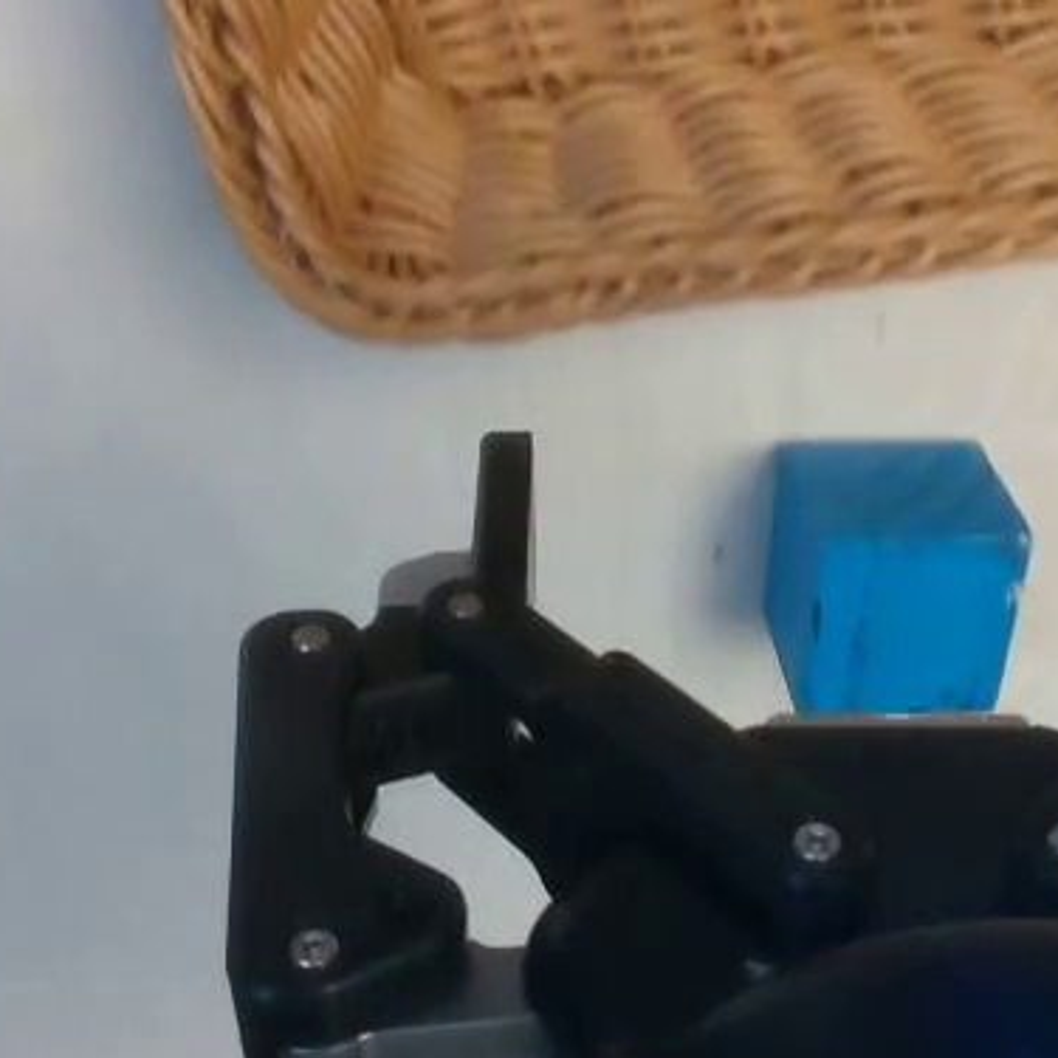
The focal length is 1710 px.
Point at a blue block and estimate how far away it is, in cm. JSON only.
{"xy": [904, 537], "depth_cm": 38.2}
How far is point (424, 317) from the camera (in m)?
0.322
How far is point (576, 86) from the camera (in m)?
0.352
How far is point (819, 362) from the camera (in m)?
0.406
